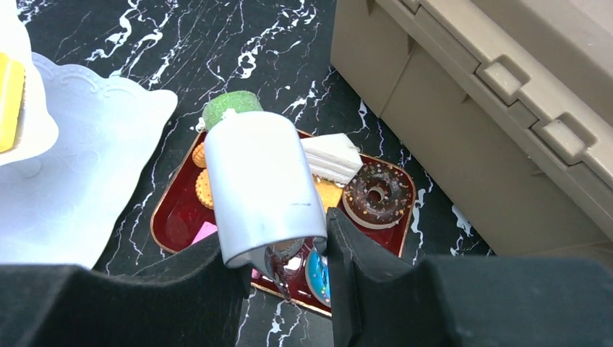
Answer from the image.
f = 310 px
### How far does the camera sit from the spot at column 120, row 40?
That's 399 mm.

### Looking at this photo, what's the depth of the spot at column 506, row 88?
Maybe 191 mm.

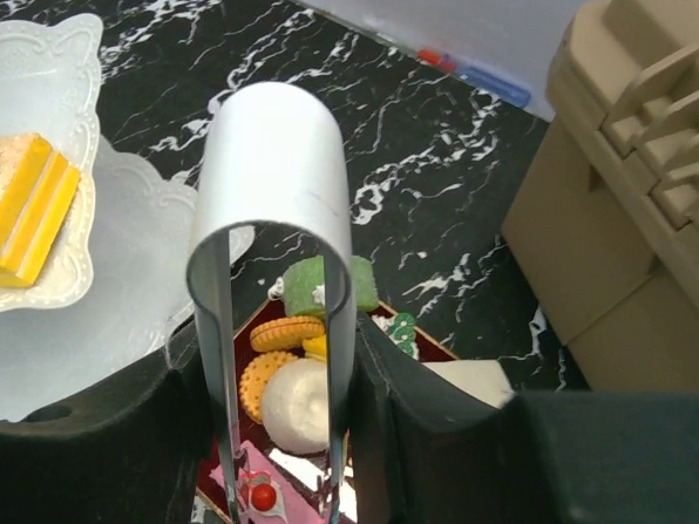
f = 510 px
### How far does the camera sit from the spot at column 32, row 327?
That's 344 mm.

### Looking at this photo, what's the depth of the spot at column 426, row 189?
Maybe 435 mm.

